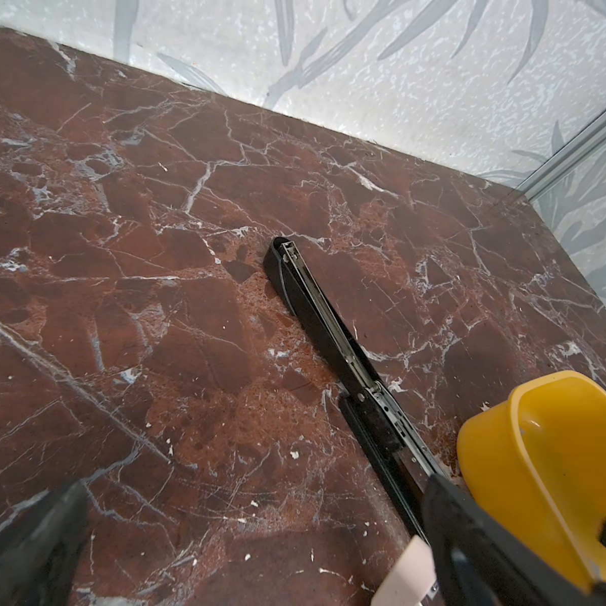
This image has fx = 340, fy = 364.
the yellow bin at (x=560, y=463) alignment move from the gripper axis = right 294 mm, then down 186 mm
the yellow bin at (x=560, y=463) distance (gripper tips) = 383 mm
